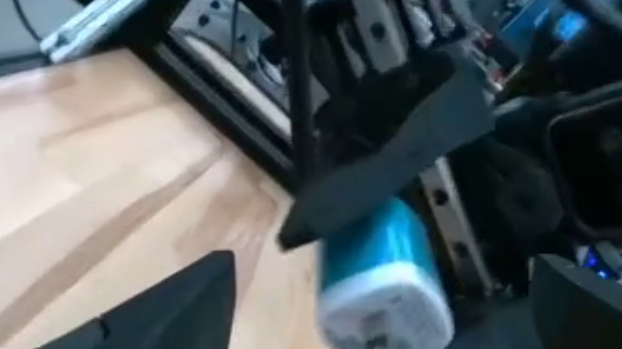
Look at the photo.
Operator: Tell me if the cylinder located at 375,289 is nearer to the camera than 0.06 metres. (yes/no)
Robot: No
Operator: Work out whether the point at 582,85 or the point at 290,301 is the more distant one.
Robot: point at 290,301
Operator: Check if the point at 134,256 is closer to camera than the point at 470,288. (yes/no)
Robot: No
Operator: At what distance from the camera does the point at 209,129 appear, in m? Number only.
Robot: 0.552
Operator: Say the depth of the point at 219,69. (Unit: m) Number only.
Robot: 0.627
